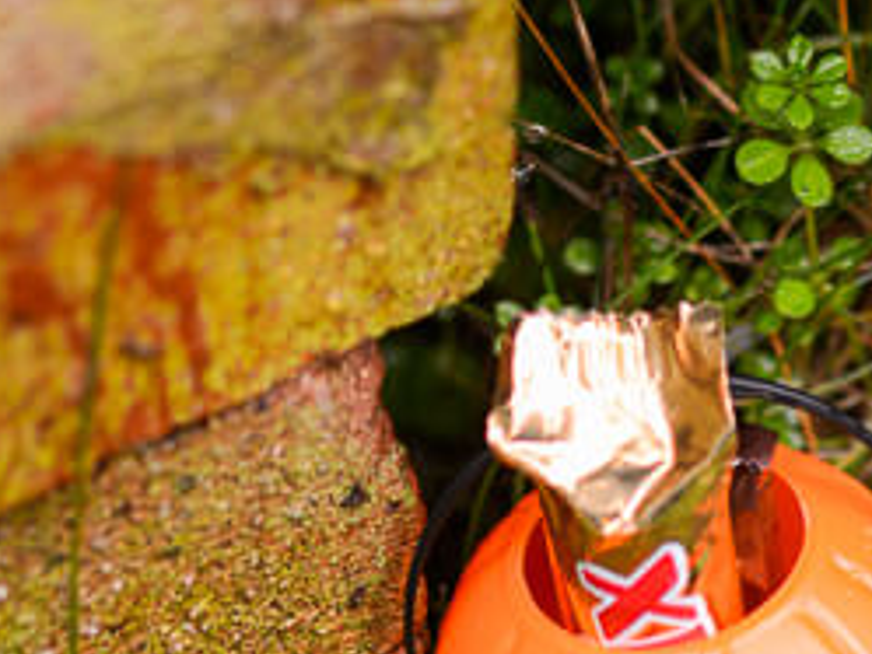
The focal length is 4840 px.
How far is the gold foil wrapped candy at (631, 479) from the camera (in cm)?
52.8
